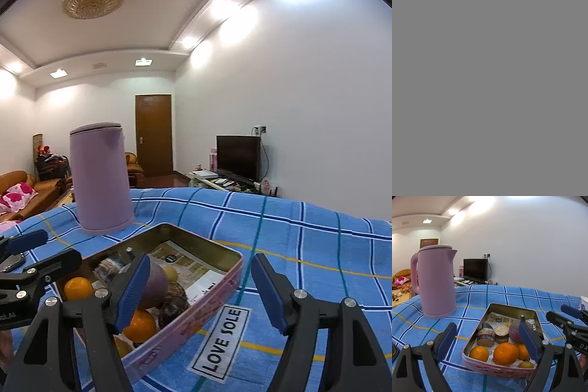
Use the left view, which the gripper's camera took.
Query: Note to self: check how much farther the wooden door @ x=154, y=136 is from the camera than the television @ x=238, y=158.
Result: 2.24m
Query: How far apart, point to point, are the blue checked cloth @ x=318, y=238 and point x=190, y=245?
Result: 0.22m
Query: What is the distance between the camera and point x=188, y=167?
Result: 3.74m
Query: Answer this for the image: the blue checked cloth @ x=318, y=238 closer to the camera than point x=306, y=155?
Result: yes
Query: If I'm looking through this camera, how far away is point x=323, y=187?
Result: 1.16m
